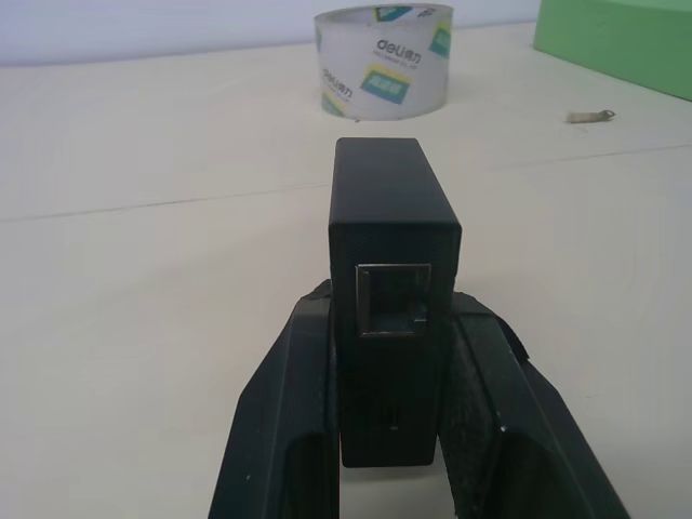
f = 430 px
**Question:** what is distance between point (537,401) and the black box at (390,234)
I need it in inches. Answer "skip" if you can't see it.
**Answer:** 1.3

